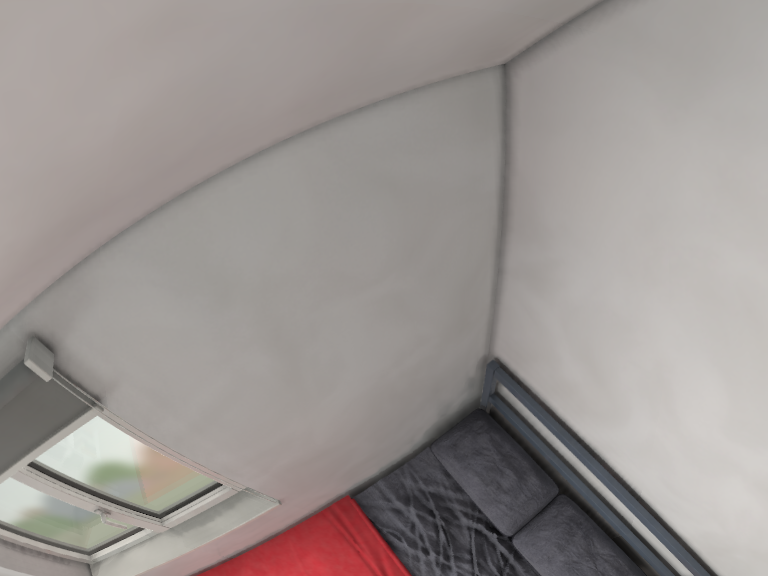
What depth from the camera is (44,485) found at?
0.66 m

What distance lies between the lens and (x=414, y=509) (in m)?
1.50

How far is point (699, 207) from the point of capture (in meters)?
0.46

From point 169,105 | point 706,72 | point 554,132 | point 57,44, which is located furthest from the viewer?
point 554,132

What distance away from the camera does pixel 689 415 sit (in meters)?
0.66

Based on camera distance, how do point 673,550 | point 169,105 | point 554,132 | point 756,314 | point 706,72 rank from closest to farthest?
point 169,105
point 706,72
point 756,314
point 554,132
point 673,550

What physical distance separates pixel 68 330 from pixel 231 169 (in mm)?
407

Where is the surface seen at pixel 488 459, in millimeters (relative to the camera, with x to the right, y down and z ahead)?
(477, 783, 1485)

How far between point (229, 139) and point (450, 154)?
0.50 m

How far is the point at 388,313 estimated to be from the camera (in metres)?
0.95

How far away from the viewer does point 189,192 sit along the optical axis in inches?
19.13

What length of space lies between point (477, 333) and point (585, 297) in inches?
21.71

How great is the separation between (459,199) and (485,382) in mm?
1032

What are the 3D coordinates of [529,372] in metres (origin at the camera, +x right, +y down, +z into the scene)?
(0.570, 0.331, 1.319)

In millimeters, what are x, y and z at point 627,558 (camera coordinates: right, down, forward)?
(1086, 1207, 1037)

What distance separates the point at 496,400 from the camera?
1.64 meters

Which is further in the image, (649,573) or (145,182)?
(649,573)

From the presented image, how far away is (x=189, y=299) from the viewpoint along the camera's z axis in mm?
589

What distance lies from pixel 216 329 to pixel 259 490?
2.749 feet

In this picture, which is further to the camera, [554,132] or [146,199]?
[554,132]

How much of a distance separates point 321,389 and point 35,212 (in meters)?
0.85

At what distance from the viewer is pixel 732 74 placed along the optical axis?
287mm
